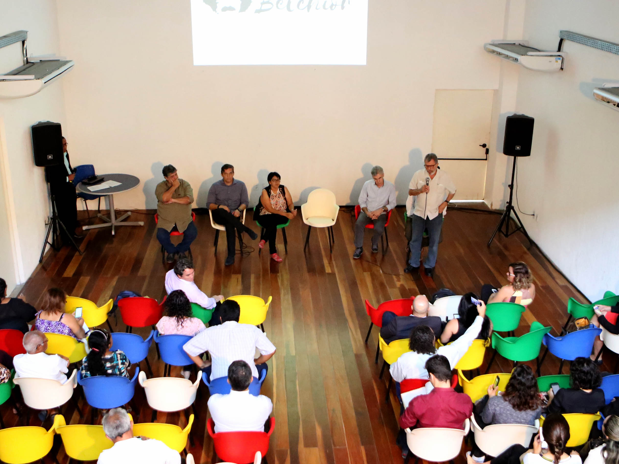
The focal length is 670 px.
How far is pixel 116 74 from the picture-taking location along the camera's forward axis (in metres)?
9.87

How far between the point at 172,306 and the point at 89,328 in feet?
3.73

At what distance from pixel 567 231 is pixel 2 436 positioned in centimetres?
665

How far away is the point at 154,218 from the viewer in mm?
10288

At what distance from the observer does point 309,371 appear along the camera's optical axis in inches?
253

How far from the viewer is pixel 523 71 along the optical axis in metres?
9.92

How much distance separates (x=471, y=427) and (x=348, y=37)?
673cm

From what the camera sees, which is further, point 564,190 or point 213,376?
point 564,190

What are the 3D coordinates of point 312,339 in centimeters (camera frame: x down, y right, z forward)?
(112, 3, 699)

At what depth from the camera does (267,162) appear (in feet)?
34.3

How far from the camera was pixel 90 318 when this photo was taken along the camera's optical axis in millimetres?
6185

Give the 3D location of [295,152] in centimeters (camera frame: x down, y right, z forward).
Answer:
(-124, -21, 1047)

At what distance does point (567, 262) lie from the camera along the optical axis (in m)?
8.34

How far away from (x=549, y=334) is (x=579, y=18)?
13.1 feet

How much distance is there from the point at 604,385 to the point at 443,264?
3669 mm

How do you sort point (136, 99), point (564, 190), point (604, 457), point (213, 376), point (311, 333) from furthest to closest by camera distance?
point (136, 99)
point (564, 190)
point (311, 333)
point (213, 376)
point (604, 457)

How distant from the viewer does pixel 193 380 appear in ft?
19.4

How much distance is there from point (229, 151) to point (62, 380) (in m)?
5.81

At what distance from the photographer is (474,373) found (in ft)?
21.5

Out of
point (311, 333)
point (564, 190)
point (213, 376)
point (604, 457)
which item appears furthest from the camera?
point (564, 190)

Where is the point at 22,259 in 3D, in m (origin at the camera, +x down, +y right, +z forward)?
(0.33, -3.43, 7.99)

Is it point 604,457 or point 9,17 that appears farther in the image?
point 9,17

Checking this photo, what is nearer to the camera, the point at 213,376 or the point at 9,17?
the point at 213,376
